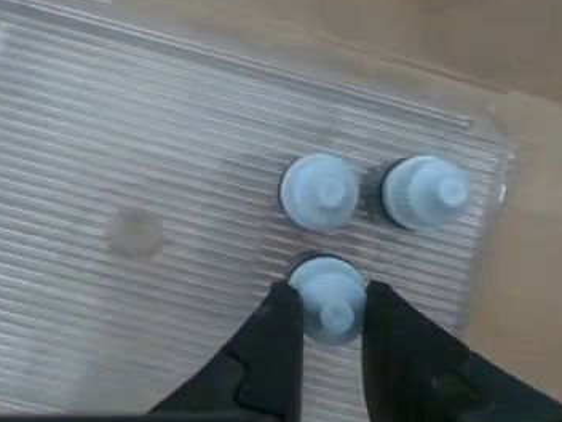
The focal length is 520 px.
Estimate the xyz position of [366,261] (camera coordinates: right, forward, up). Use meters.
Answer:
(0.026, 0.155, -0.015)

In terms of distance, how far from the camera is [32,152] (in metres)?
0.152

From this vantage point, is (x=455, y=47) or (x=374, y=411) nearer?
(x=374, y=411)

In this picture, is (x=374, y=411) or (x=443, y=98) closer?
(x=374, y=411)

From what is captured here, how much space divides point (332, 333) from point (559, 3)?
128 millimetres

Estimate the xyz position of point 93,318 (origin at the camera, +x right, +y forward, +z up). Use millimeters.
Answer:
(-56, 153, -32)

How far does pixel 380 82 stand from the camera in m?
0.155

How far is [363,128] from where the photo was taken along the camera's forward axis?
0.155 m

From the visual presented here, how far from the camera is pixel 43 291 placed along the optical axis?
15.3cm

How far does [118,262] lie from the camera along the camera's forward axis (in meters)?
0.153

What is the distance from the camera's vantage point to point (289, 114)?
15.4 cm

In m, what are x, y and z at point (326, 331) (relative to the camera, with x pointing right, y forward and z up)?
(0.009, 0.099, -0.023)

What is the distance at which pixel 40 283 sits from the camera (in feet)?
0.501

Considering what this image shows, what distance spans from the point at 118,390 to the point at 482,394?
0.407ft

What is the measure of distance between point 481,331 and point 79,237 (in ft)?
0.409

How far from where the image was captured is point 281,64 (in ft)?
0.505

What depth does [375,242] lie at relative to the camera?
0.155m

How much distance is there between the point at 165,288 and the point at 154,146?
42 mm

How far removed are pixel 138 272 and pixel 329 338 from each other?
7.5cm

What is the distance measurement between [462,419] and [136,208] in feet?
0.393

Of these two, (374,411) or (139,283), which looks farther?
(139,283)
